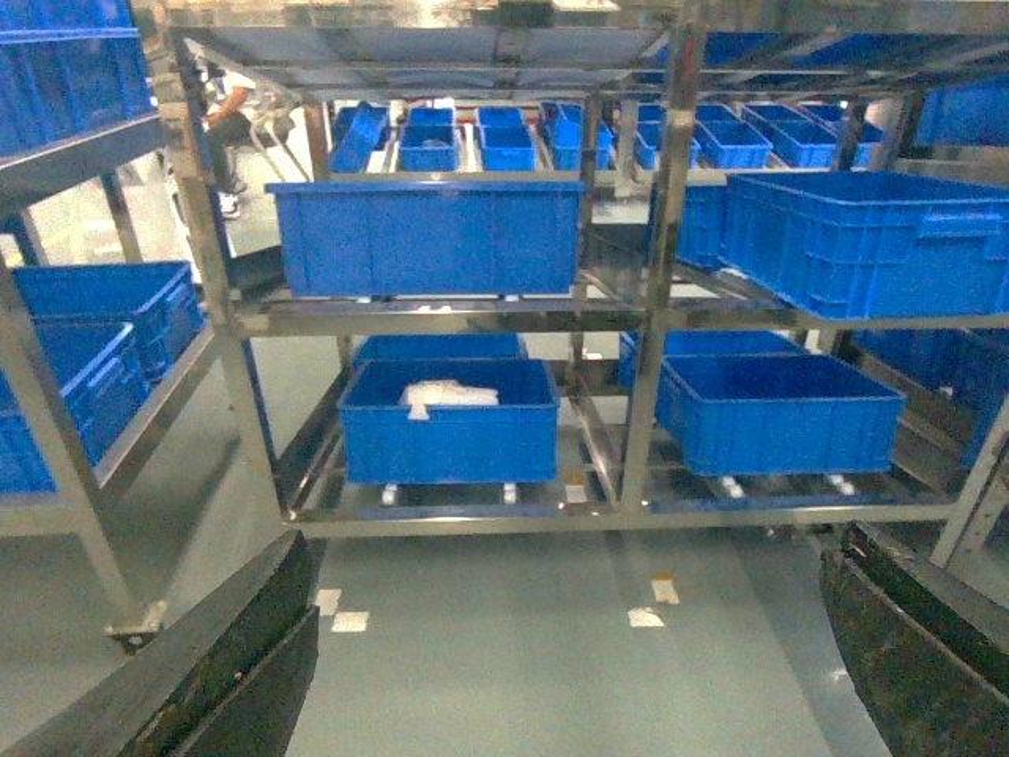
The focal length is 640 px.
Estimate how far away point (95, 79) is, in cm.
115.7
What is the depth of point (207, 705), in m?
0.07
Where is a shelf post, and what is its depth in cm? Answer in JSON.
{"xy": [688, 35], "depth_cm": 79.6}
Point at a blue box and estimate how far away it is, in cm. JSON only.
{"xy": [506, 442], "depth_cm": 123.0}
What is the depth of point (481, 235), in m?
0.97
